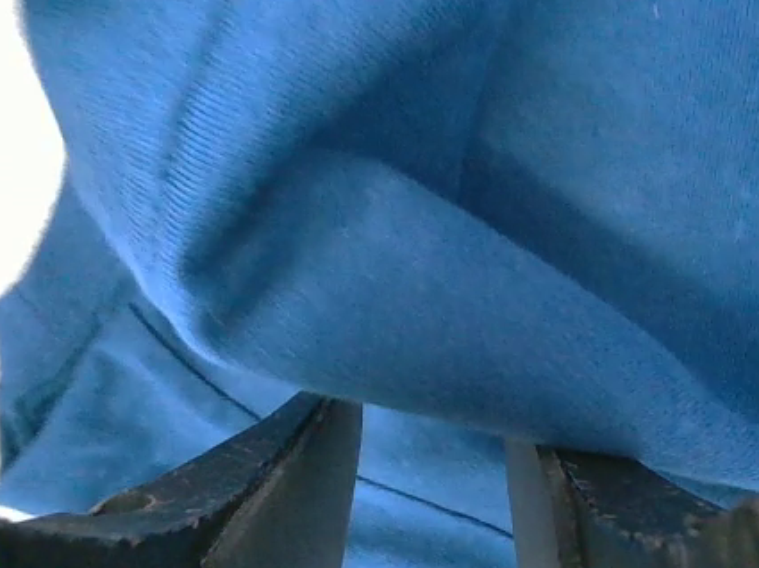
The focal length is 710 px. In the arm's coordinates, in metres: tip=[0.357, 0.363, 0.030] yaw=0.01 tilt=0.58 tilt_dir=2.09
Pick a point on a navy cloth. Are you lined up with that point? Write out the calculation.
Navy cloth: at (609, 159)
Going straight down, the gripper lands at: (435, 371)
Offset right in the image ≈ 0.034 m
Offset up in the image ≈ 0.048 m
Image right, in the arm's axes = (cos(yaw), sin(yaw)) = (cos(0.01), sin(0.01)) = (1.000, 0.010)
Image up, in the arm's axes = (-sin(yaw), cos(yaw)) = (-0.010, 1.000)
Move = offset right × image right + offset up × image up = 0.034 × (1.000, 0.010) + 0.048 × (-0.010, 1.000) = (0.034, 0.048) m
Target = tip + move = (0.357, 0.363) + (0.034, 0.048) = (0.391, 0.411) m
Distance to move = √(0.034² + 0.048²) = 0.059 m
Lined up (within 0.02 m)? 0.059 ≥ 0.02, so no
